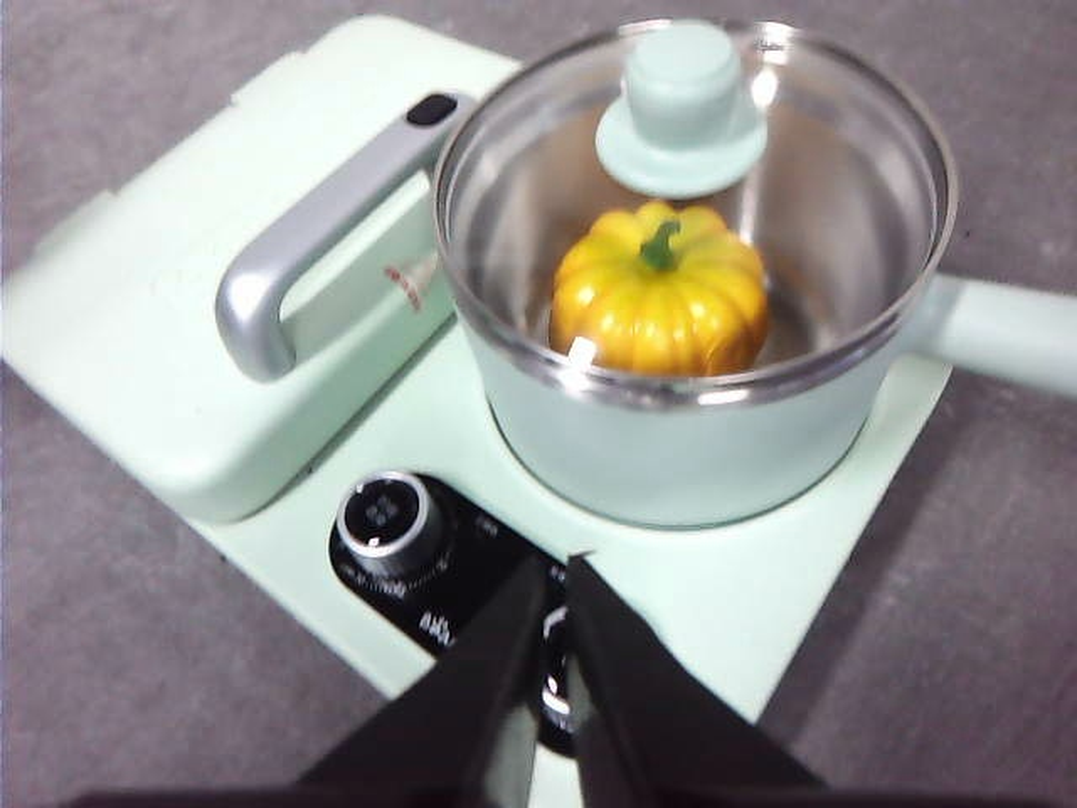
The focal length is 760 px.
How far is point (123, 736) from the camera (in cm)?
30.6
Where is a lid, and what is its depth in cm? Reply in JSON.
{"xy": [682, 127], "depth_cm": 20.5}
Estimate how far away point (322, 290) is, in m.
0.299
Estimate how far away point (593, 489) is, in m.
0.260
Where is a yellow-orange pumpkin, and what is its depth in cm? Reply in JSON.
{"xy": [660, 292], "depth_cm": 26.4}
